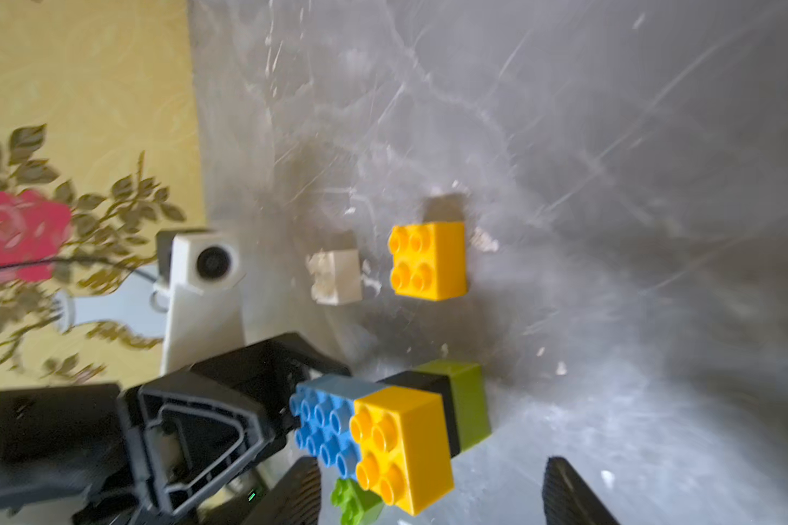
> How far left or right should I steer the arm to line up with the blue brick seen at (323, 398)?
left 4.9 cm
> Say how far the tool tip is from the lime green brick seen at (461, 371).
7.3 cm
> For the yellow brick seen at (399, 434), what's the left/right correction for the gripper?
left 1.0 cm
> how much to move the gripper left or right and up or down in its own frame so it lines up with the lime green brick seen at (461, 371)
right 1.5 cm; down 2.5 cm
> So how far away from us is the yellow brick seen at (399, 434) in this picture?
12.5 cm
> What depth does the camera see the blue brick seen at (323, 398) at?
17.2 cm
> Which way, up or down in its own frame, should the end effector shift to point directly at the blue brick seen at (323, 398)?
down
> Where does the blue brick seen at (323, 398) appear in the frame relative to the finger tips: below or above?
above
